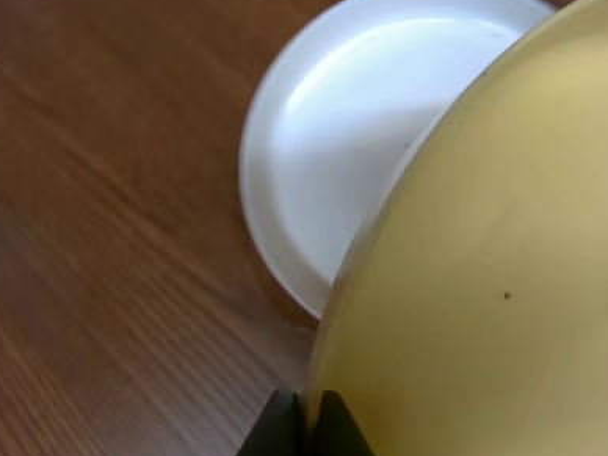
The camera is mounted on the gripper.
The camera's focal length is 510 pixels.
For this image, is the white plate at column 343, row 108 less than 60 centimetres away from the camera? Yes.
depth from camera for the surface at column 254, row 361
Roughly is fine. 29 centimetres.
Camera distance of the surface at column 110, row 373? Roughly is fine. 31 centimetres.
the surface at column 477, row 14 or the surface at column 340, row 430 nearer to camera The surface at column 340, row 430.
